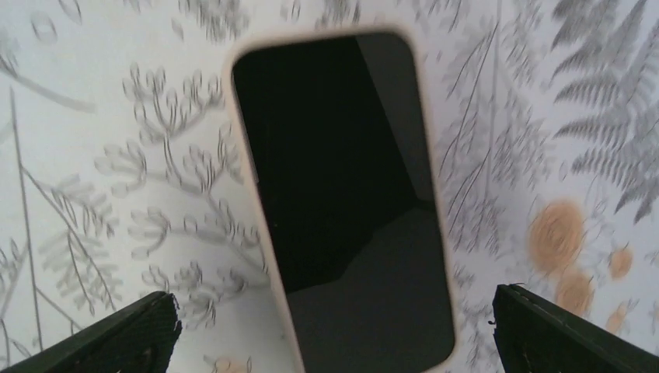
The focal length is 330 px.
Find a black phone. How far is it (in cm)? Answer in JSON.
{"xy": [328, 97], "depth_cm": 13.1}
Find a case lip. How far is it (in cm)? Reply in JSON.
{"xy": [259, 40], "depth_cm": 12.2}
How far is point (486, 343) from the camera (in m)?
0.175
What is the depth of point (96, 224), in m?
0.113
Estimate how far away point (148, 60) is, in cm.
11.2
